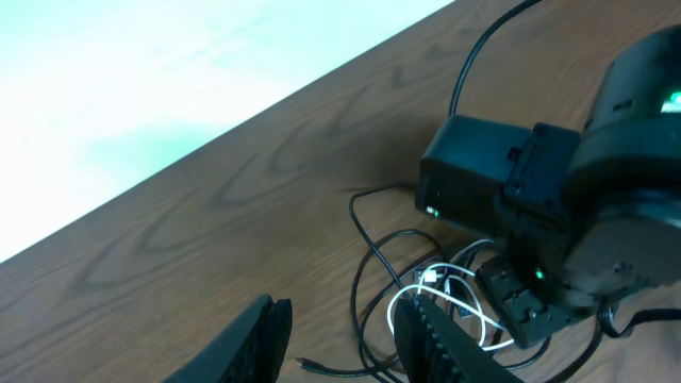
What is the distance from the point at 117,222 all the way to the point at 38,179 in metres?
0.102

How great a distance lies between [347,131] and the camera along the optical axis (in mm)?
520

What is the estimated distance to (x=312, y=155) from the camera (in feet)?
1.655

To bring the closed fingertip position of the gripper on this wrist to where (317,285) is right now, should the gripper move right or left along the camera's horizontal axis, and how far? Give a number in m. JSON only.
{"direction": "left", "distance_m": 0.030}

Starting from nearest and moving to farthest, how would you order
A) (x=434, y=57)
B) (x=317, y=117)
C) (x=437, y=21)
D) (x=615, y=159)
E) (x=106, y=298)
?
(x=615, y=159) < (x=106, y=298) < (x=317, y=117) < (x=434, y=57) < (x=437, y=21)

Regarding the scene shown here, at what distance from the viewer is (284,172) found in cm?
49.5

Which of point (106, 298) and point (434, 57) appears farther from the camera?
point (434, 57)

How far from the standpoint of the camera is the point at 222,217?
1.541 feet

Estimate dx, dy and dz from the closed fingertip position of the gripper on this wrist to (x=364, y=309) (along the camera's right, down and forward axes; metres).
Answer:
(0.026, 0.102, 0.305)

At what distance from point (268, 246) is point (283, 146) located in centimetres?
15.6

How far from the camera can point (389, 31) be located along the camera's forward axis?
0.597 meters

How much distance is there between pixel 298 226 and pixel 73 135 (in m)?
0.286

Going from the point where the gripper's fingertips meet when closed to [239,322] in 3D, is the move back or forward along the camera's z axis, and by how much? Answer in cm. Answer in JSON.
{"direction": "back", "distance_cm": 2.1}

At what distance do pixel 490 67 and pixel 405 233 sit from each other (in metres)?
0.322

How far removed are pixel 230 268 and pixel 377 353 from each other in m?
0.205

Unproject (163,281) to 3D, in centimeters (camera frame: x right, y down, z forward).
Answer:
(-22.8, 11.3, 43.5)

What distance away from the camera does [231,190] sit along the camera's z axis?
48.7cm

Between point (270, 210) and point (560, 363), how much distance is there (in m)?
0.378

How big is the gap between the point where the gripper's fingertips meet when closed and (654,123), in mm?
114

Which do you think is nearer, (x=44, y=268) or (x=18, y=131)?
(x=18, y=131)

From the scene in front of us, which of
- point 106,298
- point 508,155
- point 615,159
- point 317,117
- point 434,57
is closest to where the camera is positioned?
point 615,159

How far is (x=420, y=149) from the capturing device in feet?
1.622

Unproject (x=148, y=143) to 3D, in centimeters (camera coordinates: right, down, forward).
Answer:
(-26.7, -6.7, 47.0)

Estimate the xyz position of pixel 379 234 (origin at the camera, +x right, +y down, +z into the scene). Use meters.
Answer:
(0.046, 0.054, 0.441)

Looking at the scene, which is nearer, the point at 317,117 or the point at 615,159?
the point at 615,159

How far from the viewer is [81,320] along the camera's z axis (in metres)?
0.420

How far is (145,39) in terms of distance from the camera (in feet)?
1.231
